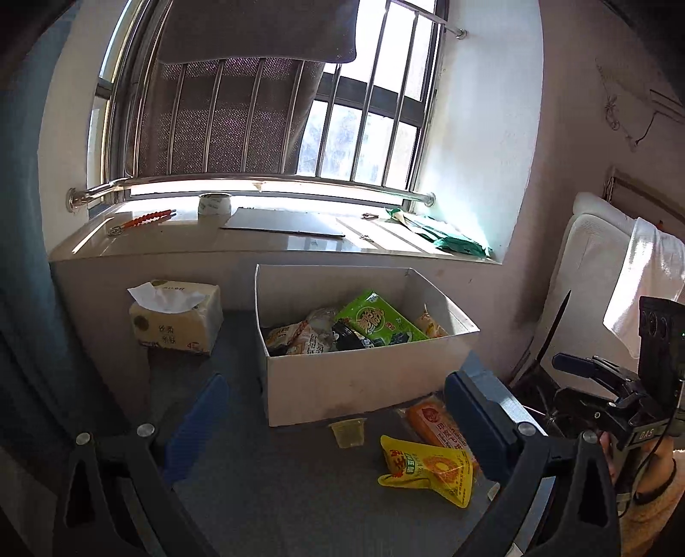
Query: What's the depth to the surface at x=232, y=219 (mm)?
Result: 587
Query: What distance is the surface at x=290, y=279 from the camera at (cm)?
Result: 41.5
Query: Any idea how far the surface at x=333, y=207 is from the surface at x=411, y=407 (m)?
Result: 0.733
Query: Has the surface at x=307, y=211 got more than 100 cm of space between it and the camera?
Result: No.
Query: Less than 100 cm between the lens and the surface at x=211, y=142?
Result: Yes.
